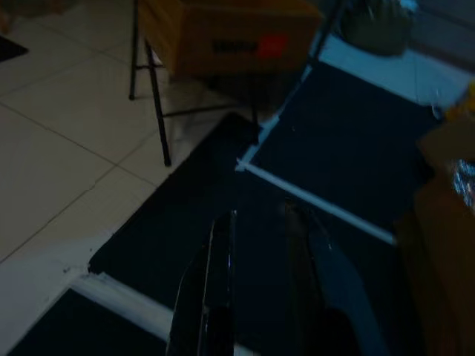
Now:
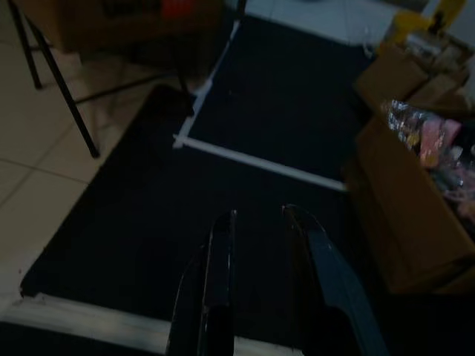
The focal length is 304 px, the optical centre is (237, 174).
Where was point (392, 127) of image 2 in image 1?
[458, 189]
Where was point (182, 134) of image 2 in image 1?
[245, 159]
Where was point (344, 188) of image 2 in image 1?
[394, 240]
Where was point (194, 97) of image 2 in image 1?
[261, 128]
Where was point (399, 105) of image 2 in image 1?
[468, 169]
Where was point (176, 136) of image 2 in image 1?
[239, 160]
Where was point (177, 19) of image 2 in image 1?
[266, 60]
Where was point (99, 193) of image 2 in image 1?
[166, 198]
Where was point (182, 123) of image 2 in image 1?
[246, 150]
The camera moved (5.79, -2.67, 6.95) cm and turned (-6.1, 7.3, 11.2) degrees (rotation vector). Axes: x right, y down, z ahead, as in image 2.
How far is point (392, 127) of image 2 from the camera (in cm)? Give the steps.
In image 1: (458, 189)
Lens distortion: small
Without the rotation = (458, 189) rotated by (6.1, -7.3, -11.2) degrees = (401, 120)
Parallax in x = 401 - 392 = 9 px, too small to triangulate
Estimated depth ≈ 83.4 cm
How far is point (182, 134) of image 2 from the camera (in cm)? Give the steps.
In image 1: (245, 159)
Lens distortion: small
Without the rotation = (245, 159) rotated by (6.1, -7.3, -11.2) degrees = (200, 129)
Parallax in x = 200 - 182 = 18 px
Pixels from centre = 200 - 237 = -37 px
Depth = (focal length · move right - pixels from centre · move ahead) / parallax = (304 · 5.79 - (-37) · 6.95) / 18 = (1760.16 - (-257.15)) / 18 = 2017.31 / 18 = 112.1 cm
